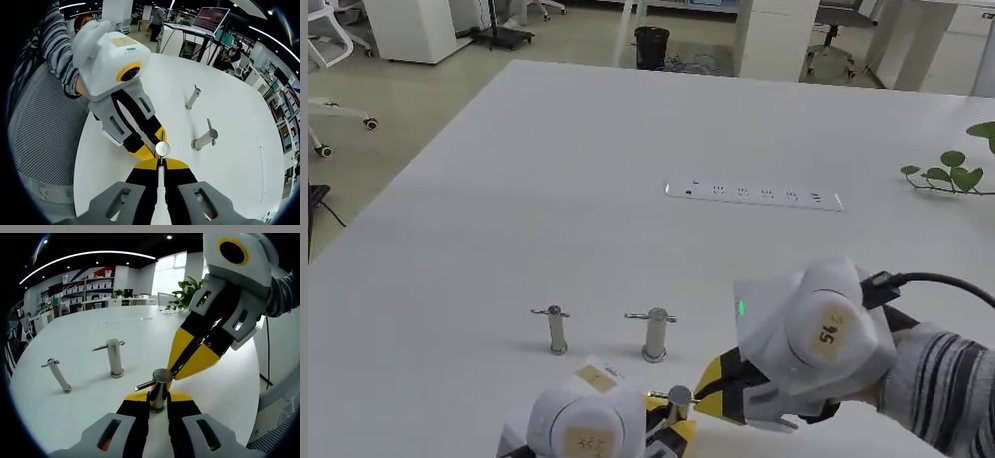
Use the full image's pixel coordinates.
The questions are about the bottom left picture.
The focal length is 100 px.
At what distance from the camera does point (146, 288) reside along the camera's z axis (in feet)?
13.913

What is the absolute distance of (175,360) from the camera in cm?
9.8

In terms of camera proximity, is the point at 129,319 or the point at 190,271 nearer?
the point at 129,319

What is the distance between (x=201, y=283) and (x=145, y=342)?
745 mm

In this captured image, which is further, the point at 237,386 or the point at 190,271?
the point at 190,271

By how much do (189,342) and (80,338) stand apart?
0.329 metres

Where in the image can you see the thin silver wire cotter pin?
(143,385)

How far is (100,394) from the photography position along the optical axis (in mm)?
122

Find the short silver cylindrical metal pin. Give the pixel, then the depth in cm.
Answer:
[162, 378], 9.1 cm

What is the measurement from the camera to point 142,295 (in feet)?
11.311

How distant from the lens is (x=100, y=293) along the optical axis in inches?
147.72

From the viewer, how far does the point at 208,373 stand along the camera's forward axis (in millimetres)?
193

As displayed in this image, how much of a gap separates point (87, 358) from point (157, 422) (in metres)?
0.192

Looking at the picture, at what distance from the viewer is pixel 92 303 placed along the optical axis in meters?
3.570

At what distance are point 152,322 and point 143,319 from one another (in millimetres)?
66

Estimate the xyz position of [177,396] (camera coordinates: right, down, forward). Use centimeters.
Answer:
(2.1, 4.8, 8.8)

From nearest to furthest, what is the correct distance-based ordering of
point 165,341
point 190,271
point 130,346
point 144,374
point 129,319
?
point 144,374
point 130,346
point 165,341
point 129,319
point 190,271

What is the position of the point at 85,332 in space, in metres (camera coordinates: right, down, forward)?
(-0.273, -0.061, 0.309)

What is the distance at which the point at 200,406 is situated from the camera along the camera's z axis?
0.404 feet
